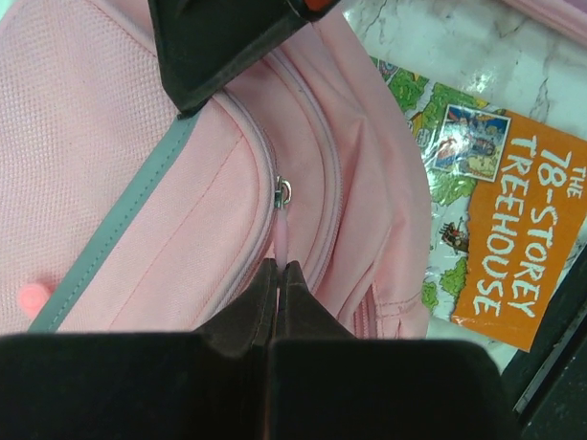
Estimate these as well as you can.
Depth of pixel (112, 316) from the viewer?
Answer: 15.7 cm
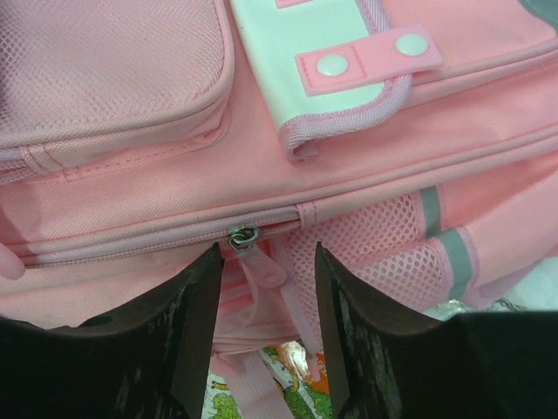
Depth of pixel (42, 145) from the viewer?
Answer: 11.4 cm
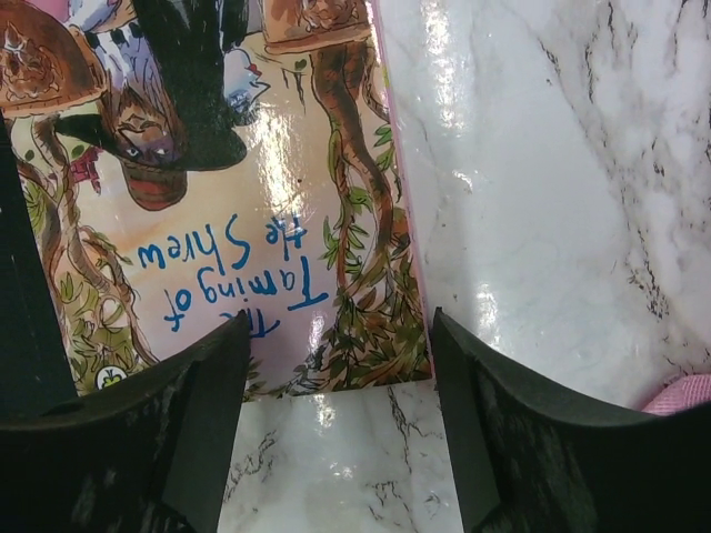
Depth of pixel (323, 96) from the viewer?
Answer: 14.0 cm
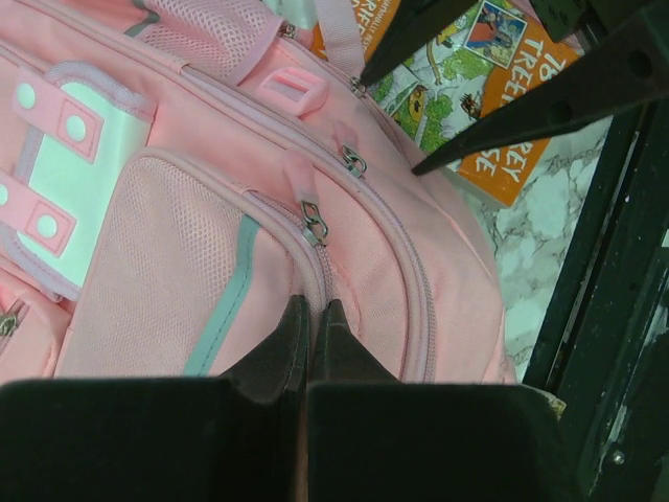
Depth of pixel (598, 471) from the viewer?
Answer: 37.9 cm
